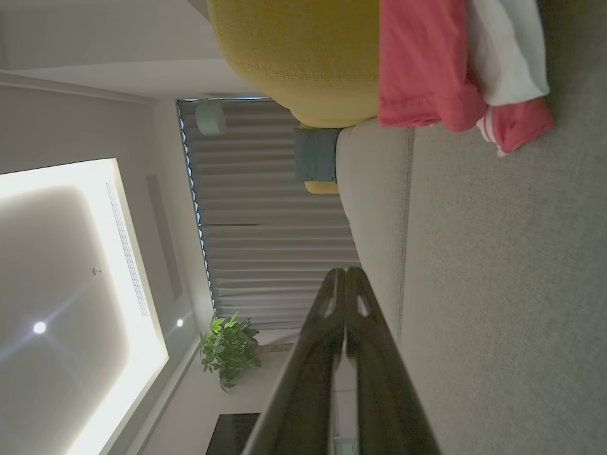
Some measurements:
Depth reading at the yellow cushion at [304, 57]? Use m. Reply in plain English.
In this image, the depth of the yellow cushion at [304, 57] is roughly 0.50 metres.
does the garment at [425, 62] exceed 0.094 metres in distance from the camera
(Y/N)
Y
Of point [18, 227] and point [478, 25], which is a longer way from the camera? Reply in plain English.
Of the pair point [18, 227] and point [478, 25], the one farther out is point [18, 227].
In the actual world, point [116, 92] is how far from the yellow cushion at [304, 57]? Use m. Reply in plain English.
The distance from point [116, 92] to the yellow cushion at [304, 57] is 3.07 metres.
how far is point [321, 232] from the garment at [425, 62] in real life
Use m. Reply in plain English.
Measured in 3D, the distance from the garment at [425, 62] to point [321, 232] is 3.82 metres.
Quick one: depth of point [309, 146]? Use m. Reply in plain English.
Point [309, 146] appears at a camera distance of 2.86 metres.
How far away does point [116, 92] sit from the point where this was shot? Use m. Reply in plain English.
From where the picture was taken, point [116, 92] is about 2.96 metres away.
